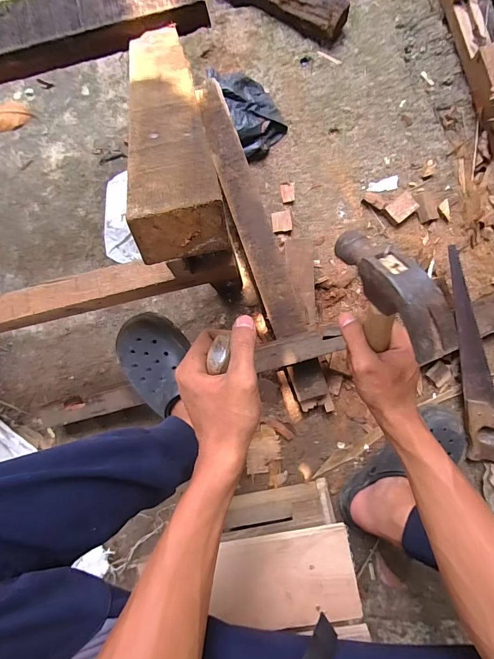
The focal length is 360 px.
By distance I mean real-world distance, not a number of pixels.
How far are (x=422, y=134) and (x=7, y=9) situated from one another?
28.00 inches

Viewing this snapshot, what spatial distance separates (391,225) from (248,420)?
58.9 cm

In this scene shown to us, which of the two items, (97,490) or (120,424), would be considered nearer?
(97,490)

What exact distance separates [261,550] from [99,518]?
22.9 centimetres

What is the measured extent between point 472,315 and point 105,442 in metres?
0.645

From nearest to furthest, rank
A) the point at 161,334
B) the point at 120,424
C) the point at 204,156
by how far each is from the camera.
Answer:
the point at 204,156, the point at 161,334, the point at 120,424

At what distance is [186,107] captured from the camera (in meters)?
0.289

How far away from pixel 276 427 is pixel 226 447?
17.45 inches

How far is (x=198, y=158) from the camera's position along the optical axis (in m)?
0.240

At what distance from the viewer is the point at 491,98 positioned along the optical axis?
2.218 ft

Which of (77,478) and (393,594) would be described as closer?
(77,478)

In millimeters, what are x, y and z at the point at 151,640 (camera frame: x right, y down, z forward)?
(-67, 216, 250)

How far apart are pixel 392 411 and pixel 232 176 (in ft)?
1.668

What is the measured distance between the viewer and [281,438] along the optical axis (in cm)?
71.7

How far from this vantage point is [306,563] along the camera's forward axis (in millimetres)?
459

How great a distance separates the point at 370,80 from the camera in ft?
2.433

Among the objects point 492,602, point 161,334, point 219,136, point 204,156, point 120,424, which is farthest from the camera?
point 120,424

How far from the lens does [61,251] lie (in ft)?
2.488

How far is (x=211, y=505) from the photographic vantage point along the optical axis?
28.5cm

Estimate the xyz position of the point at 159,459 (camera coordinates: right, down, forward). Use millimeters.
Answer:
(-105, 156, 431)

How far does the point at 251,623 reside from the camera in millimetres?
455

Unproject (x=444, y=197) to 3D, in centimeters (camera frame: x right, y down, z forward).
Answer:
(39.7, -26.6, 72.0)

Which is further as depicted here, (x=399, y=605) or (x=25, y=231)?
(x=25, y=231)
